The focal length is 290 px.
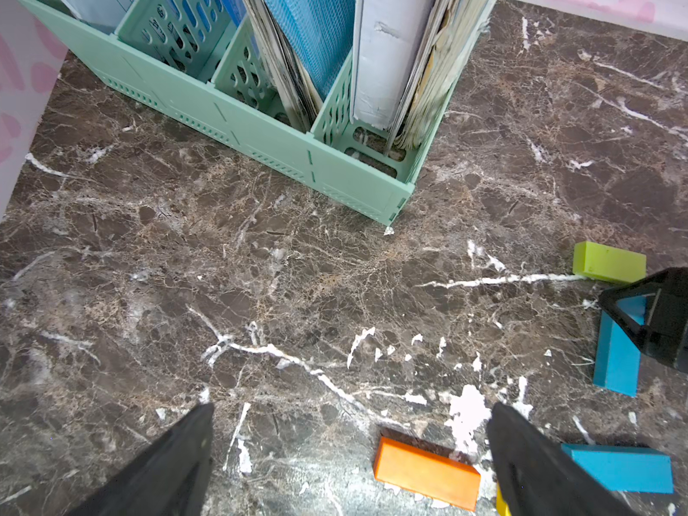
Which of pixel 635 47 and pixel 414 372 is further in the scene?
pixel 635 47

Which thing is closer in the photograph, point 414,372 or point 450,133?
point 414,372

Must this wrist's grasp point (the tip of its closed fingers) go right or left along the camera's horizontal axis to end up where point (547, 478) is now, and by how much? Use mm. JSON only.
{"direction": "right", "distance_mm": 46}

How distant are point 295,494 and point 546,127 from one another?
1.390 feet

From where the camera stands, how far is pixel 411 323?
10.94 inches

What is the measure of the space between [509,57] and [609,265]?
0.233 m

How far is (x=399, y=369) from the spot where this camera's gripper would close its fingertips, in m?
0.190

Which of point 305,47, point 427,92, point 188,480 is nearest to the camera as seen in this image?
point 188,480

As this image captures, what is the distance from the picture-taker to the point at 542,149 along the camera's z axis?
0.306m

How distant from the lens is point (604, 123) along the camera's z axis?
0.311 m

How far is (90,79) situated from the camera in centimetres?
30.7

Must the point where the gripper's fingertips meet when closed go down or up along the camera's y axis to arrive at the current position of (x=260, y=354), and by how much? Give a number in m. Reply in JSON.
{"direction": "down", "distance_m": 0.034}

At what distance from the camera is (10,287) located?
0.905 ft

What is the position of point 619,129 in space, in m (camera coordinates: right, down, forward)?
(0.303, -0.132, 0.311)

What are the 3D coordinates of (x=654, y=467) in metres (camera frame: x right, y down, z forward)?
(0.274, 0.172, 0.248)

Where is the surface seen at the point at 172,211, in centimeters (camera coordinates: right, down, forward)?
(-16.8, -4.2, 28.9)

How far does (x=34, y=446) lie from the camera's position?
25.7cm

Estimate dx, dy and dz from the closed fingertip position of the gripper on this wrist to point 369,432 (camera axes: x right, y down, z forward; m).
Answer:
(0.021, 0.099, 0.169)

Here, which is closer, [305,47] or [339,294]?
[305,47]

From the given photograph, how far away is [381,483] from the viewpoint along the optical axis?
25.9 cm

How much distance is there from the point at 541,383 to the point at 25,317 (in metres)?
0.486

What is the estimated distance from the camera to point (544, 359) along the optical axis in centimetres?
27.5

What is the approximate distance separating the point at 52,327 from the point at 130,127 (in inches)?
7.66

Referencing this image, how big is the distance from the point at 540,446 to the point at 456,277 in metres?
0.223

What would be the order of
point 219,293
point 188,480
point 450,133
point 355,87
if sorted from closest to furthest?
point 188,480, point 355,87, point 219,293, point 450,133

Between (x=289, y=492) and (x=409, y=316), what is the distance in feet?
0.590

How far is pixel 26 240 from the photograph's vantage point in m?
0.283
